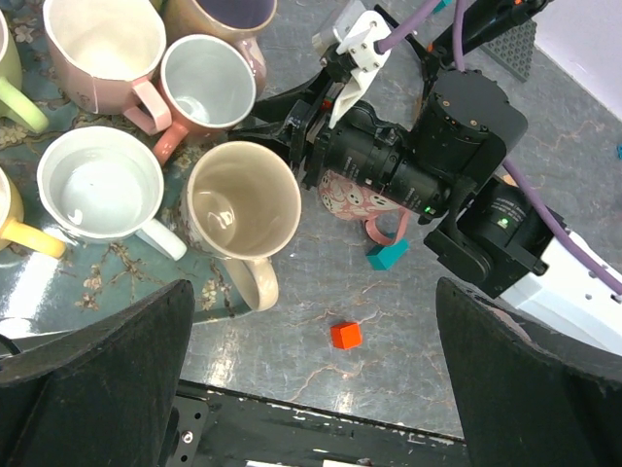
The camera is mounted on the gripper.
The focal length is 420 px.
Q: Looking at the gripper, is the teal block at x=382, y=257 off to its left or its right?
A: For the teal block at x=382, y=257, it's right.
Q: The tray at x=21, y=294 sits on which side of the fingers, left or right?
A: Easy: left.
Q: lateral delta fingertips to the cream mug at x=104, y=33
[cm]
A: Just about 17.7 centimeters left.
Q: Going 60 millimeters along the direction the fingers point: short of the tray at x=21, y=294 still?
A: yep
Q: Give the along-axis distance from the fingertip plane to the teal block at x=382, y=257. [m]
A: Roughly 0.233 meters ahead of the tips.
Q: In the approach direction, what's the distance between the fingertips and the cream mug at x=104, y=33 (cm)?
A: 27.5 centimeters or so.
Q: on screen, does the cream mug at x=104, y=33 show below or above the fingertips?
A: The cream mug at x=104, y=33 appears above the fingertips in the 2D image.
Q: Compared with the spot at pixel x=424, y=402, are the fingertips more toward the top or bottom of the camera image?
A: The fingertips are closer to the top edge than the spot at pixel x=424, y=402.
